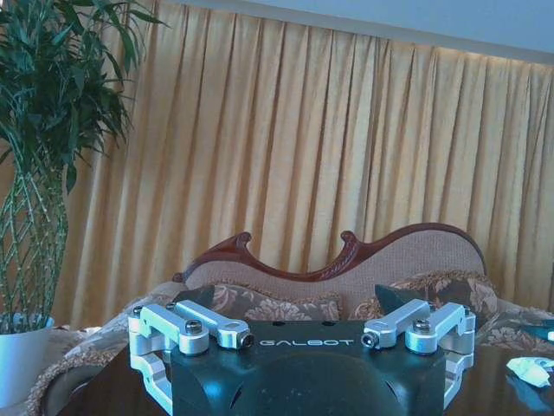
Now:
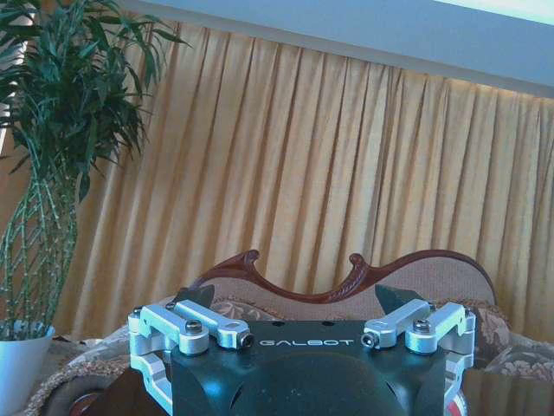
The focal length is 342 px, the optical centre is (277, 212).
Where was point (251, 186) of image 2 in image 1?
[241, 168]
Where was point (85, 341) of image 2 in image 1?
[86, 330]
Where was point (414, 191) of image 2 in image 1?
[404, 164]
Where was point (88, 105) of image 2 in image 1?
[67, 94]
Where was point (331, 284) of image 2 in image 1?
[324, 261]
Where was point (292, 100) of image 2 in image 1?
[277, 77]
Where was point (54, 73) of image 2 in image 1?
[27, 62]
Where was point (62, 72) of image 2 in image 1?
[36, 60]
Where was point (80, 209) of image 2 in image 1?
[68, 200]
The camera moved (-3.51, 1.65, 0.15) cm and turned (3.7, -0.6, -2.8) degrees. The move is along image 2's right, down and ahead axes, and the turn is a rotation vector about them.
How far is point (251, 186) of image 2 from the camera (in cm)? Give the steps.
Match in image 1: (241, 168)
Lens distortion: small
Corrected for the turn = (241, 168) rotated by (-3.7, 0.6, 2.8) degrees = (246, 189)
Disparity in x = 246 - 251 = -5 px, too small to triangulate
Estimated depth ~ 236.8 cm
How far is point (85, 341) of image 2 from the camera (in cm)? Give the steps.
Match in image 1: (86, 330)
Lens distortion: small
Corrected for the turn = (86, 330) rotated by (-3.7, 0.6, 2.8) degrees = (80, 345)
Disparity in x = 80 - 85 = -5 px, too small to triangulate
Estimated depth ~ 223.7 cm
